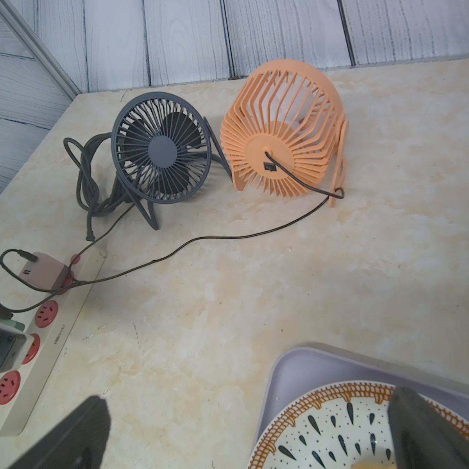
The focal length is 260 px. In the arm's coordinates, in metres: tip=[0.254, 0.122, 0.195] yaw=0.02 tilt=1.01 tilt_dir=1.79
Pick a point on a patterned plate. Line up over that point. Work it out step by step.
Patterned plate: at (330, 430)
Spot straight below the gripper: (293, 408)
Offset right in the image ≈ 0.027 m
Offset up in the image ≈ -0.015 m
Image right, in the arm's axes = (cos(yaw), sin(yaw)) = (cos(0.02), sin(0.02)) = (1.000, 0.020)
Image up, in the arm's axes = (-sin(yaw), cos(yaw)) = (-0.020, 1.000)
Move = offset right × image right + offset up × image up = 0.027 × (1.000, 0.020) + (-0.015) × (-0.020, 1.000) = (0.027, -0.014) m
New position = tip + move = (0.254, 0.122) + (0.027, -0.014) = (0.281, 0.108) m
Length of the move = √(0.027² + (-0.014)²) = 0.030 m
Lined up to begin with (within 0.02 m)? 0.030 ≥ 0.02, so no
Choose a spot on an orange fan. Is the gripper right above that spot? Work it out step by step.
Orange fan: at (286, 114)
Spot straight below the gripper: (293, 408)
Offset right in the image ≈ 0.028 m, after correcting for the viewing angle (in raw pixels, the point is left of the landing spot)
Offset up in the image ≈ 0.255 m
Image right, in the arm's axes = (cos(yaw), sin(yaw)) = (cos(0.02), sin(0.02)) = (1.000, 0.020)
Image up, in the arm's axes = (-sin(yaw), cos(yaw)) = (-0.020, 1.000)
Move = offset right × image right + offset up × image up = 0.028 × (1.000, 0.020) + 0.255 × (-0.020, 1.000) = (0.023, 0.256) m
New position = tip + move = (0.254, 0.122) + (0.023, 0.256) = (0.277, 0.378) m
Length of the move = √(0.023² + 0.256²) = 0.257 m
Lined up (within 0.02 m)? 0.257 ≥ 0.02, so no
